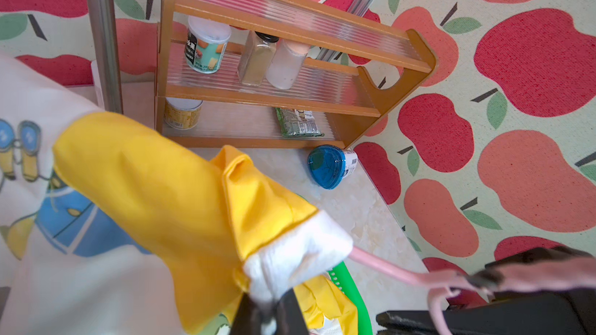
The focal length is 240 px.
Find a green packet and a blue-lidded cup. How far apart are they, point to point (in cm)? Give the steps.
Green packet: pixel (298, 126), depth ≈ 61.8 cm
Blue-lidded cup: pixel (332, 162), depth ≈ 56.3 cm
Offset in the image plane ≈ 10.9 cm
Depth offset = 61.8 - 56.3 = 5.5 cm
Total distance = √(offset in the image plane² + depth offset²) = √(10.9² + 5.5²) = 12.2 cm
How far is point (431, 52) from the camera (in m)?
0.471
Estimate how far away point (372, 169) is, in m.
0.743
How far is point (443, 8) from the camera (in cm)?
53.8
